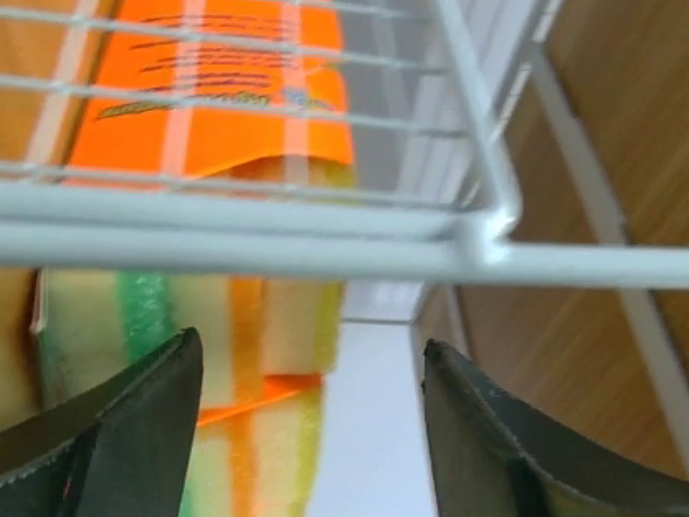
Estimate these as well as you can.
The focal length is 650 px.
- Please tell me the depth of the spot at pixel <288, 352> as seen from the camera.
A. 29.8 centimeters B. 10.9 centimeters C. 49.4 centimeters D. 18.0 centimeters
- D
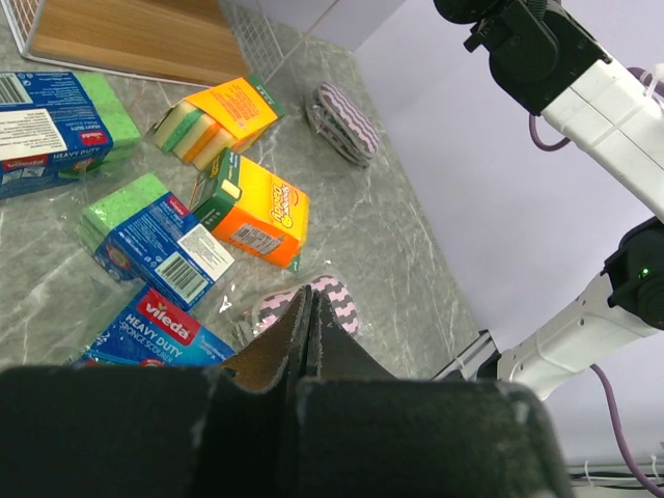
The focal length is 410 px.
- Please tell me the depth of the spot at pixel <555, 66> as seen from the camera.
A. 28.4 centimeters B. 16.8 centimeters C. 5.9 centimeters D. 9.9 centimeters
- A
